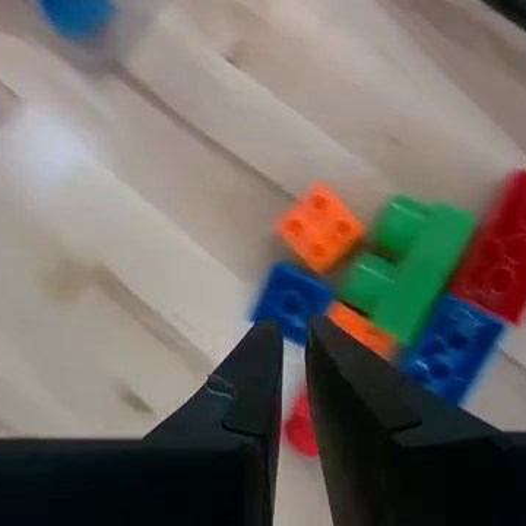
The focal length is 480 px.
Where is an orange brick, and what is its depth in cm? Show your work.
Location: (319, 227)
Opposite edges: (296, 204), (345, 253)
Size in the image = sqrt((345 - 296)**2 + (253 - 204)**2) = 69 px
Real size ~ 3.3 cm
Depth = focal length * real size / size in the image = 480 * 3.3 / 69 = 23.0 cm
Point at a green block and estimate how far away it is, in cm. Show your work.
Location: (393, 291)
Opposite edges: (373, 320), (440, 204)
Size in the image = sqrt((440 - 373)**2 + (320 - 204)**2) = 134 px
Real size ~ 5.9 cm
Depth = focal length * real size / size in the image = 480 * 5.9 / 134 = 21.1 cm
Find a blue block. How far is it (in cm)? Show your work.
Location: (444, 358)
Opposite edges: (423, 329), (483, 366)
Size in the image = sqrt((483 - 423)**2 + (366 - 329)**2) = 70 px
Real size ~ 3.1 cm
Depth = focal length * real size / size in the image = 480 * 3.1 / 70 = 21.3 cm
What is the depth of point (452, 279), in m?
0.216
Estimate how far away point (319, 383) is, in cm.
9.2
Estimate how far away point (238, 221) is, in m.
0.255
